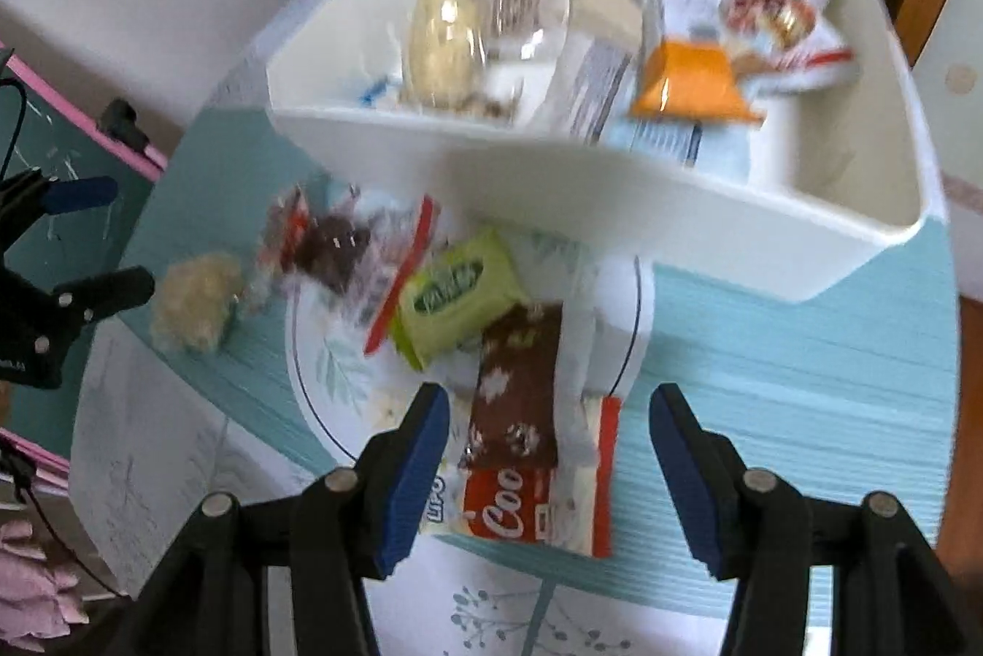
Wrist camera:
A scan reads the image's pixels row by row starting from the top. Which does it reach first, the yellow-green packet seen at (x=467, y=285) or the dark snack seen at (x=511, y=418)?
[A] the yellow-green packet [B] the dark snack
[A] the yellow-green packet
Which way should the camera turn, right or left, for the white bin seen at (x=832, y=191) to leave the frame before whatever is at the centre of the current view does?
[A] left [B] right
[A] left
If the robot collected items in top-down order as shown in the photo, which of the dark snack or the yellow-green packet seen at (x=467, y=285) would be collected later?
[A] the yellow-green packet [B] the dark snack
[B] the dark snack
